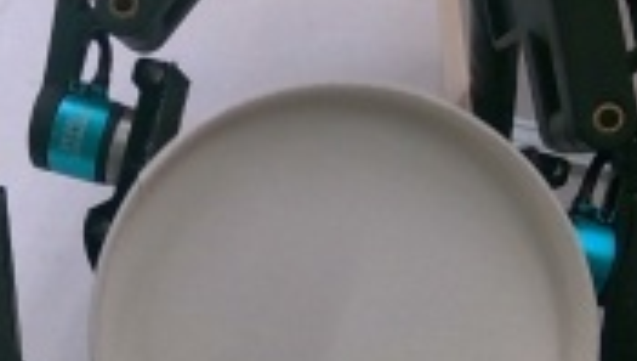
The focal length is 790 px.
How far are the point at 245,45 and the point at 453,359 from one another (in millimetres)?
282

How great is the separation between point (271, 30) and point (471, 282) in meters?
0.290

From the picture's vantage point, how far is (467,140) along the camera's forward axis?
0.086 m

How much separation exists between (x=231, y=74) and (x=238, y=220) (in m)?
0.259

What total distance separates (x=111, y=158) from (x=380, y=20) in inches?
10.33

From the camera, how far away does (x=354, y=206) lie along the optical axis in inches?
3.29

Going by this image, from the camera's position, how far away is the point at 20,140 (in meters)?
0.290

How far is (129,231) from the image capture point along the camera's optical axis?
0.264ft

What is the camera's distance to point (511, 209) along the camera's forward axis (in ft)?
0.277

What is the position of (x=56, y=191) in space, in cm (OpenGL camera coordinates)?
(-9.4, -0.4, -27.5)

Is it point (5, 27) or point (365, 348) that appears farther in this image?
point (5, 27)

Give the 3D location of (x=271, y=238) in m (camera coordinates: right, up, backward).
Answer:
(-0.005, -0.006, -0.082)

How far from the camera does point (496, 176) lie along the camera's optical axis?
85 mm

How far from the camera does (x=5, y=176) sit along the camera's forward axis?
0.276 meters

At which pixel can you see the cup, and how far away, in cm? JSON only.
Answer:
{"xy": [343, 337], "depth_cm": 8.3}

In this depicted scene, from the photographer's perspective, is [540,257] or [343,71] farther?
[343,71]

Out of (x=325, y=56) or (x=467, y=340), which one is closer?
(x=467, y=340)

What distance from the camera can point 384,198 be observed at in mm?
84
